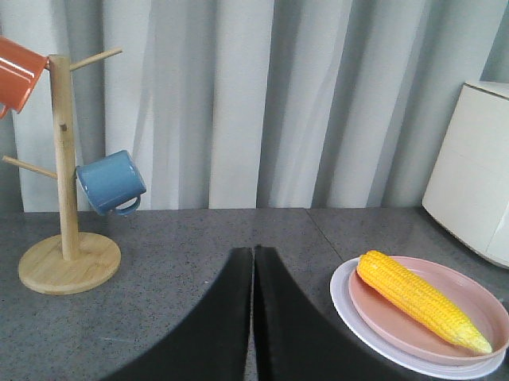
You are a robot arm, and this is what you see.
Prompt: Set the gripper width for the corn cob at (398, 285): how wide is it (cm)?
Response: The true width of the corn cob at (398, 285) is 4.6 cm.

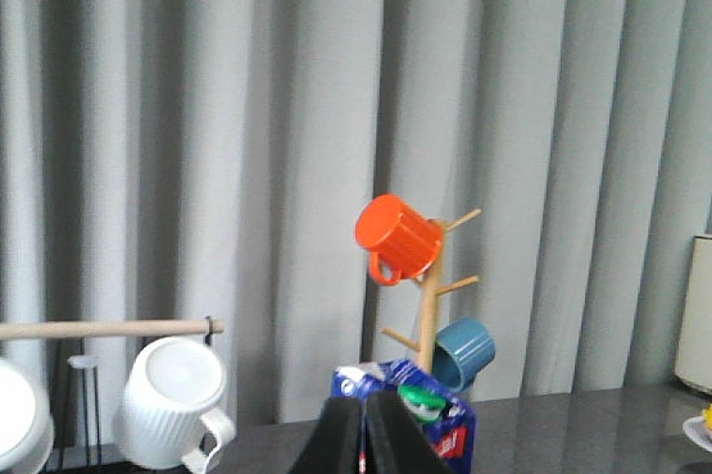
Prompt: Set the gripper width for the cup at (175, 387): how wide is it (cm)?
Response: The true width of the cup at (175, 387) is 9.3 cm.

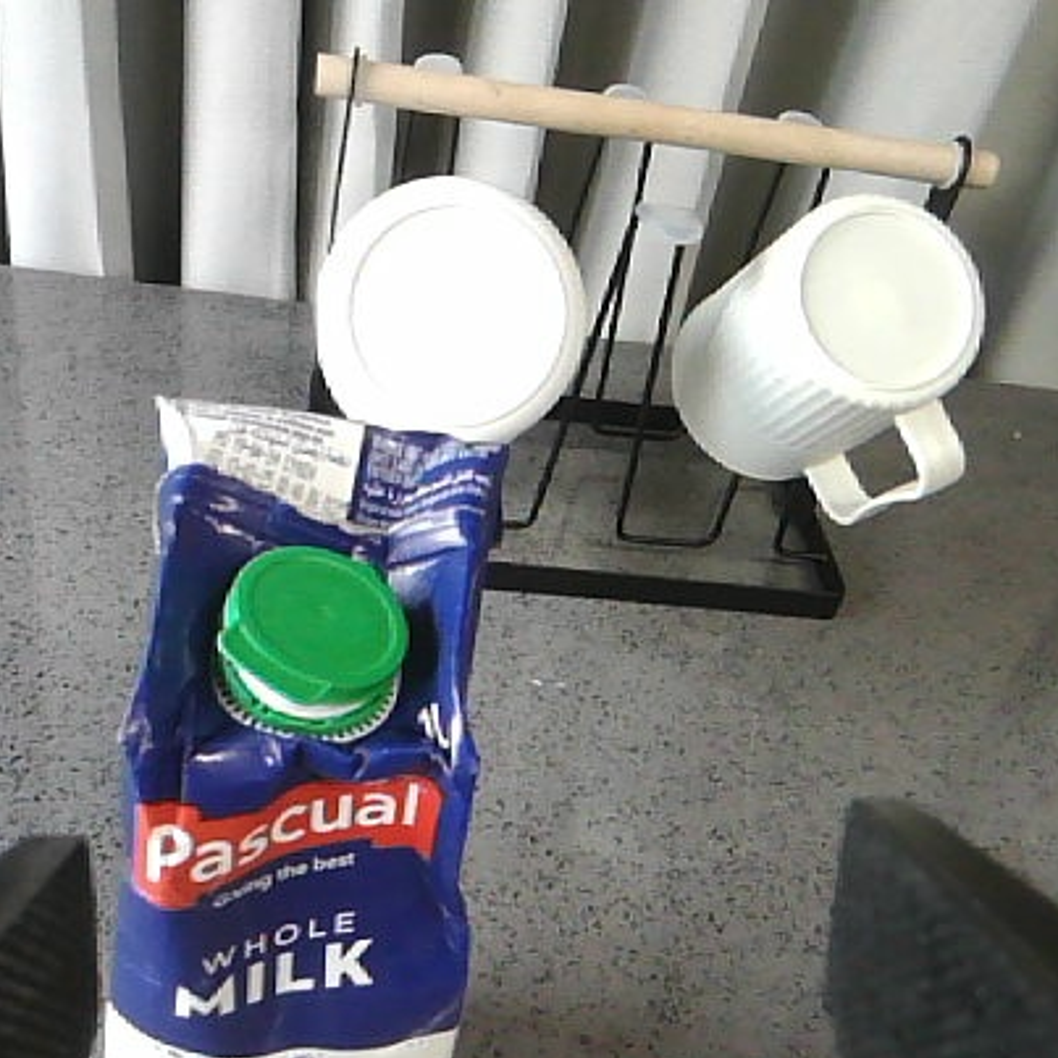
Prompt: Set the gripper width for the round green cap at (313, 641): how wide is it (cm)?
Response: The true width of the round green cap at (313, 641) is 2.9 cm.

